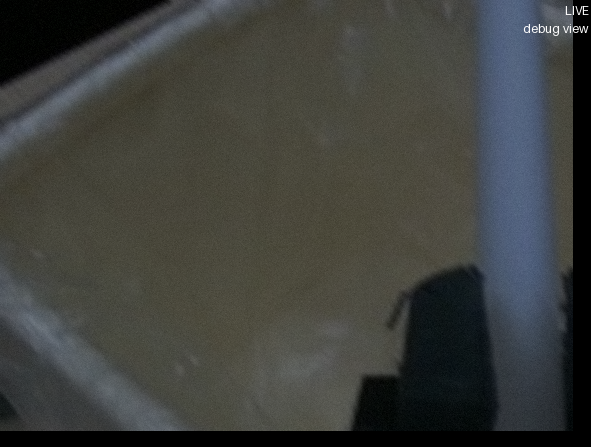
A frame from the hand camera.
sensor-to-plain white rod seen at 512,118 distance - 4.7 inches.
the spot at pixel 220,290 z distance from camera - 12.1 inches.
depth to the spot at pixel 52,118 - 9.2 inches.
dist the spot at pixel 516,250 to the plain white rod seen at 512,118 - 1.0 inches.
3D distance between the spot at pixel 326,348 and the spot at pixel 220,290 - 2.1 inches.
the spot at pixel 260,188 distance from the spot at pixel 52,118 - 3.5 inches.
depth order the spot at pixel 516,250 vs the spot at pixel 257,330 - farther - The spot at pixel 257,330.
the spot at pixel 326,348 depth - 13.1 inches.
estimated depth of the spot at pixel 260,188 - 11.9 inches.
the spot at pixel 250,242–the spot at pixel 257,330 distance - 1.7 inches.
